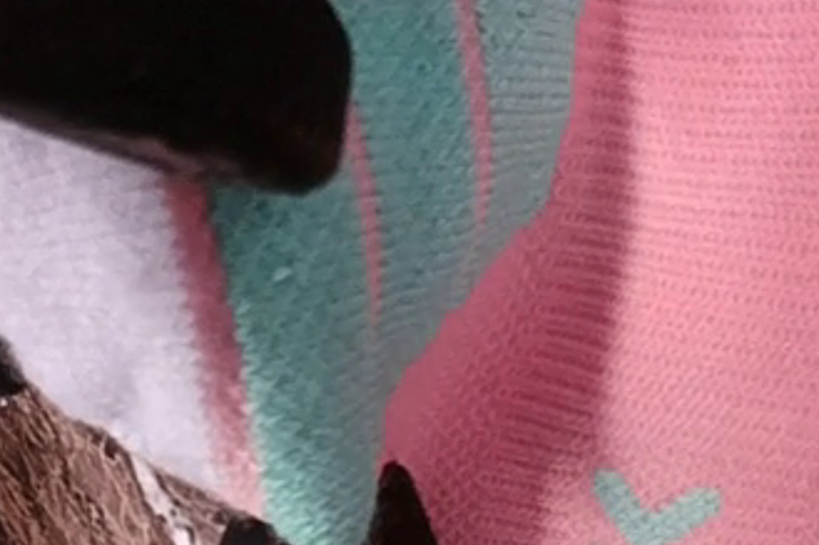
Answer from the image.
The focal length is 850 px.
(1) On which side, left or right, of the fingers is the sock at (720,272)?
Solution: right
